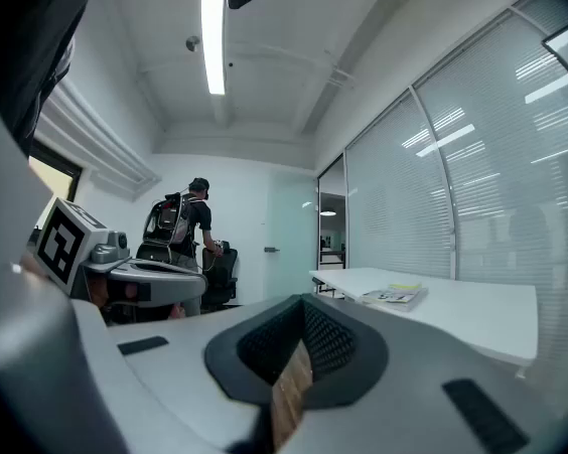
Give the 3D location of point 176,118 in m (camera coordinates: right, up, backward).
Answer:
(-2.075, 2.001, -2.185)

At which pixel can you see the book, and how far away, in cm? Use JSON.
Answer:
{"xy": [396, 295], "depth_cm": 43.8}

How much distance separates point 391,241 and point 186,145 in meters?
3.270

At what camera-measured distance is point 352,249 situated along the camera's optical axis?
151.2cm

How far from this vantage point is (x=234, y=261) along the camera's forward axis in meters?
2.113

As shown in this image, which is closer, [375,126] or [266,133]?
[375,126]

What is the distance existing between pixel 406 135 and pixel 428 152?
10.91 inches

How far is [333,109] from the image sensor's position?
1.966 m

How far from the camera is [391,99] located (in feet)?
2.905

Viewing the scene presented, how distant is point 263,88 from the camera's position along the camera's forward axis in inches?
72.82

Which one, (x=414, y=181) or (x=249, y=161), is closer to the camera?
(x=414, y=181)

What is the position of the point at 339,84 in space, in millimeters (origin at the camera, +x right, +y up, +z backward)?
(682, 1880, -1430)

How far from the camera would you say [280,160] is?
8.316ft

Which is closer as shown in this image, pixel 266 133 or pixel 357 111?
pixel 357 111

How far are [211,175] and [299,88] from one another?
1.974 metres

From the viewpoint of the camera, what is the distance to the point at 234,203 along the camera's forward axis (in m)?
2.308

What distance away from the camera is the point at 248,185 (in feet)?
7.799

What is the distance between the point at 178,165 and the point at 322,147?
2469 millimetres
